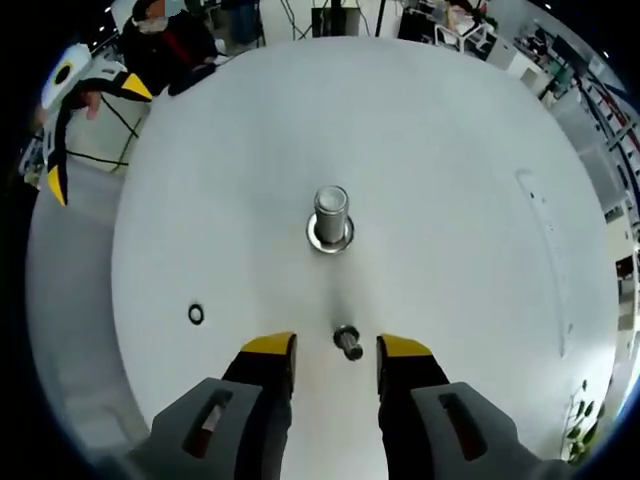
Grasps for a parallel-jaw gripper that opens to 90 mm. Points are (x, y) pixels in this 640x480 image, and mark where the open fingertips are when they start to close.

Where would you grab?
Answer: [[300, 221], [361, 222]]

